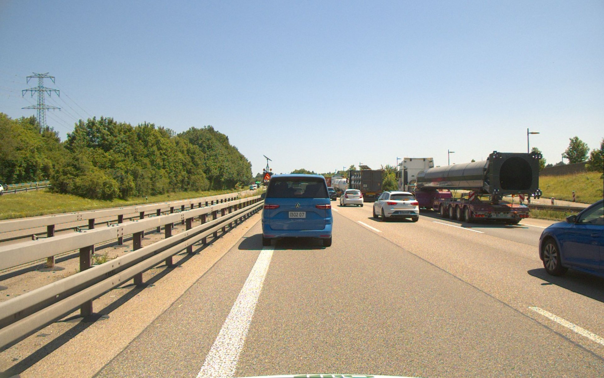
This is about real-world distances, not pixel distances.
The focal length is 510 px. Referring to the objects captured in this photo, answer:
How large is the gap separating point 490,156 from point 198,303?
725 inches

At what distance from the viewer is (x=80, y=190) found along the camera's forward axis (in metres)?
66.8

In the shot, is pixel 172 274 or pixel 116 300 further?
pixel 172 274

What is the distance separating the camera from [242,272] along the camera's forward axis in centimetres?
930

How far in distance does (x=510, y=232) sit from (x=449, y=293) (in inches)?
470

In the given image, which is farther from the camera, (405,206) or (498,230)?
(405,206)

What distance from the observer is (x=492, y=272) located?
9445 millimetres

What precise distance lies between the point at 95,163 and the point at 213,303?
252 ft

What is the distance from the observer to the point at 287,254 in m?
11.8

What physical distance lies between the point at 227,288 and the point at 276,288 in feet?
2.45

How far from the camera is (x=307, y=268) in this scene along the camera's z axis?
32.3ft

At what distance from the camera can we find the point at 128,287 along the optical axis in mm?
7803

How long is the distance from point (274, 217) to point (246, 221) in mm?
10874

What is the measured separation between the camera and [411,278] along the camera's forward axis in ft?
28.3

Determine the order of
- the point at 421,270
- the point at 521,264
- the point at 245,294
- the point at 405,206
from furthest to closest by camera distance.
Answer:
the point at 405,206 → the point at 521,264 → the point at 421,270 → the point at 245,294

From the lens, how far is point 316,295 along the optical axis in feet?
24.0

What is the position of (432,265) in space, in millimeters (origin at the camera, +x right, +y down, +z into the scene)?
(2558, 1528, 10320)

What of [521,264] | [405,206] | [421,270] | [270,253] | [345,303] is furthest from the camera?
[405,206]

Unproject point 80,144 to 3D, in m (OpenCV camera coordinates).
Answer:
(-32.97, -5.70, 73.89)

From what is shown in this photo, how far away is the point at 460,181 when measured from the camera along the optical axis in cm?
2665

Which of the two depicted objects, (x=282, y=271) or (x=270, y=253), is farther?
(x=270, y=253)

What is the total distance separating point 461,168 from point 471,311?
21.8 meters

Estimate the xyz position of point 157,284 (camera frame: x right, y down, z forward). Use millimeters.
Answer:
(-2436, 1524, 8259)
